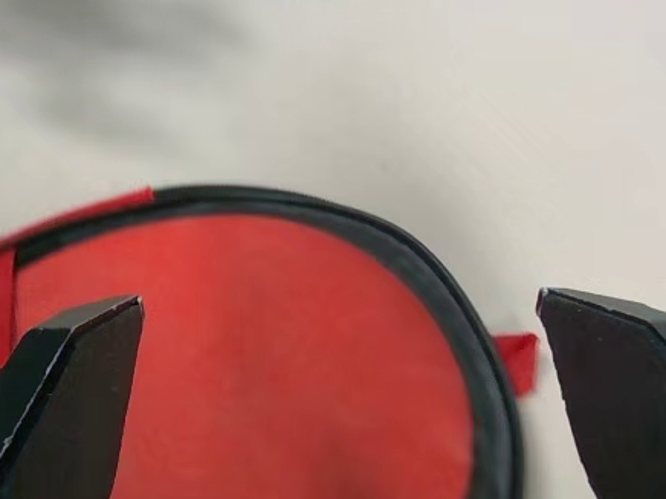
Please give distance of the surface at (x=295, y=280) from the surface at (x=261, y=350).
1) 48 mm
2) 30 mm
2
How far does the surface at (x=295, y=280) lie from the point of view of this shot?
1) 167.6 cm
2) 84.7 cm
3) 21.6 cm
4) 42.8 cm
3
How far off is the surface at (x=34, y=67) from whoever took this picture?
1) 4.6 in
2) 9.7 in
2
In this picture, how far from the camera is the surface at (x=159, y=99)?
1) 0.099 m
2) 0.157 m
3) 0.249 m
3
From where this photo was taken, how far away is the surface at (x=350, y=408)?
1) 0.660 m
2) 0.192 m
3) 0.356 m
2
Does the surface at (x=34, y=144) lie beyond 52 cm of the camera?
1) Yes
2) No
2
